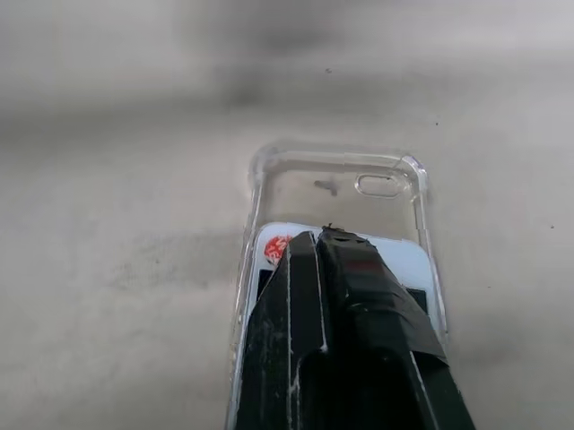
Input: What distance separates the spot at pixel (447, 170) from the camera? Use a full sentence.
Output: Seen from the camera, the spot at pixel (447, 170) lies at a depth of 12.5 cm.
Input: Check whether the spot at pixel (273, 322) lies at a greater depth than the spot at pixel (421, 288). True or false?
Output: False
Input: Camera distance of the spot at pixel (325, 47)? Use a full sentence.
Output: The range from the camera to the spot at pixel (325, 47) is 13.7 cm.
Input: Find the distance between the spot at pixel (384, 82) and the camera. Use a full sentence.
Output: The spot at pixel (384, 82) appears at a camera distance of 13.6 cm.
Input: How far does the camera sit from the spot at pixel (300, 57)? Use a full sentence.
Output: The distance from the camera to the spot at pixel (300, 57) is 13.4 cm.
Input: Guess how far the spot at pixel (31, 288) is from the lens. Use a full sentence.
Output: The z-distance from the camera to the spot at pixel (31, 288) is 9.4 cm.
